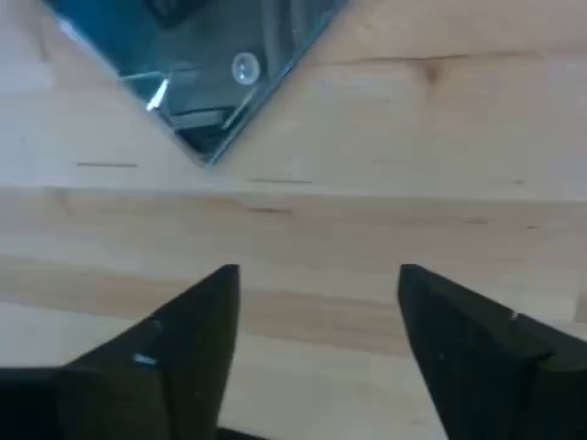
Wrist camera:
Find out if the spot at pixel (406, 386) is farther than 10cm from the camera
yes
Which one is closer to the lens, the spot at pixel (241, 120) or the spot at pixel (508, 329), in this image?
the spot at pixel (508, 329)
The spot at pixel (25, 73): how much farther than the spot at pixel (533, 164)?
4.9cm
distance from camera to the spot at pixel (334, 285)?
17.6cm
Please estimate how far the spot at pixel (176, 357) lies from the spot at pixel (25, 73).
18.2cm
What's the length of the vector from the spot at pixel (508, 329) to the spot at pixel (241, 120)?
11.8cm
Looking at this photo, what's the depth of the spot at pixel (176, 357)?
6.0cm
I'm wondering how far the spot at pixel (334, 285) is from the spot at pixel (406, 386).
6.1cm
